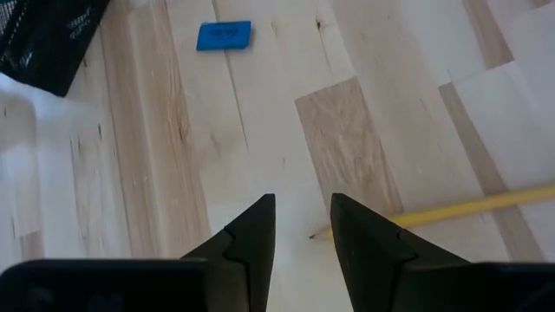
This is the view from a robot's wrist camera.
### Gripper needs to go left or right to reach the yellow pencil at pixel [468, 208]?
Right

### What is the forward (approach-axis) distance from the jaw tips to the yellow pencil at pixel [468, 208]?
About 4.4 cm

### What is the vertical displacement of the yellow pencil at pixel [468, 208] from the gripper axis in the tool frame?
Down 2.6 cm

